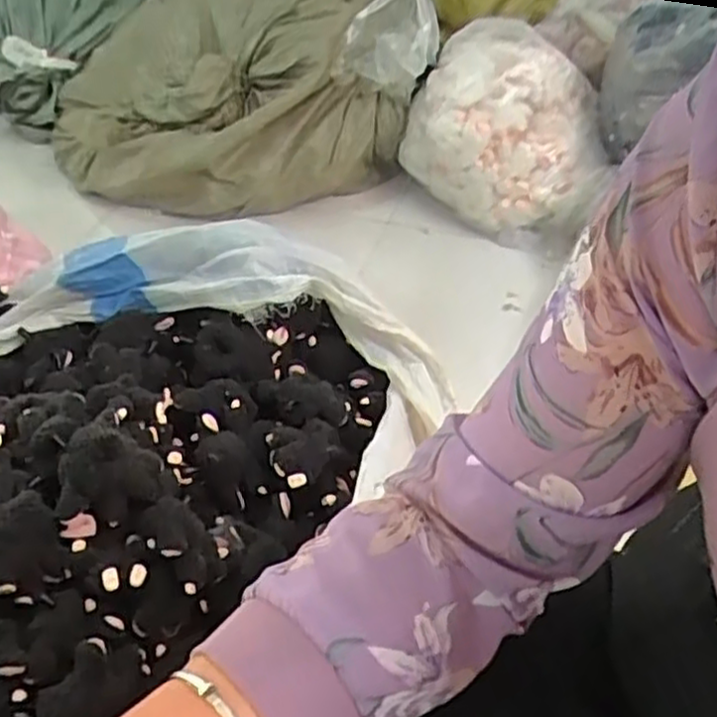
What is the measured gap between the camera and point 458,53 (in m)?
1.406

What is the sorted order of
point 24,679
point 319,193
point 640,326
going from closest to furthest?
point 640,326 < point 24,679 < point 319,193

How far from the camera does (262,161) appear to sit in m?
1.475

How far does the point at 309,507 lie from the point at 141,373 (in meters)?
0.305

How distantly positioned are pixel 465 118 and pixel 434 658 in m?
1.173

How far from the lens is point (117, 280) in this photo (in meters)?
1.110

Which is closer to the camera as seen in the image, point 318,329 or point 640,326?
point 640,326

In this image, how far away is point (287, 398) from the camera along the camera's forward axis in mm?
1048

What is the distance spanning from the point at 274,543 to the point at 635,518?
612mm

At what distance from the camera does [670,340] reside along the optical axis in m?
0.293

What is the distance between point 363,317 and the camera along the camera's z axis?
104.5cm

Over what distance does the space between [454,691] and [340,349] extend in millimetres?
770

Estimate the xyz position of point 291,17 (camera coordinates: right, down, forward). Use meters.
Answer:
(-0.124, -0.625, 1.357)

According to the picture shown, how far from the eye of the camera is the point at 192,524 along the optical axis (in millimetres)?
869

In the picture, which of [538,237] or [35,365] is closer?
[35,365]

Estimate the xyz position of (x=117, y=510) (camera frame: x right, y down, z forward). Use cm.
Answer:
(-27.7, 17.4, 85.0)

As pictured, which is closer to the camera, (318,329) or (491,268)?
(318,329)

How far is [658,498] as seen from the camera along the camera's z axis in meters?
0.361

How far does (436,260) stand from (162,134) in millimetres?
581

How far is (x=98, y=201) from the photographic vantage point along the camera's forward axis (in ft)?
4.985

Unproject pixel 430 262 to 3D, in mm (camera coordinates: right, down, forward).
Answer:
(139, -184, 1415)

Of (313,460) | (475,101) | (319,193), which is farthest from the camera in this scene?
(319,193)

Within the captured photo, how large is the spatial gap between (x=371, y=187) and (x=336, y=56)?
272 millimetres
